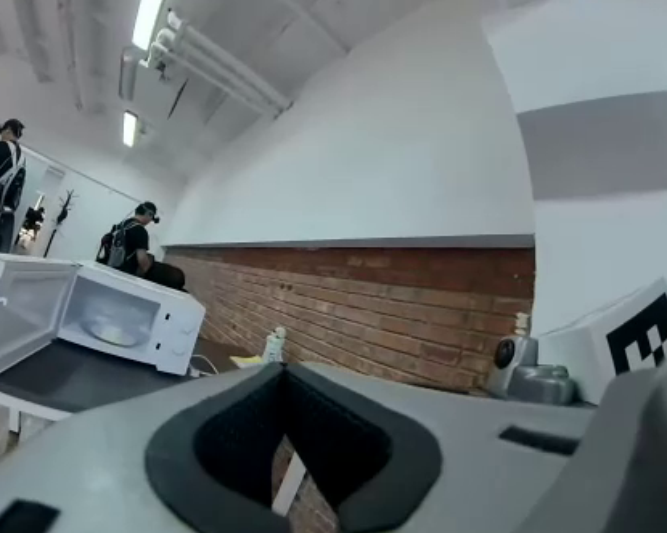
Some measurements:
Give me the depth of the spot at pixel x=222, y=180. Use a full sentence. The camera depth at the spot at pixel x=222, y=180 is 2.50 m.
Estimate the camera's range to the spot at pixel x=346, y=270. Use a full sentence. Seen from the camera, the spot at pixel x=346, y=270 lies at a depth of 1.12 m.
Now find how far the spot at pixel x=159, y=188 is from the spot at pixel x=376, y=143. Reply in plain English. Straight-line distance, the spot at pixel x=376, y=143 to the spot at pixel x=159, y=188: 4.81 m.
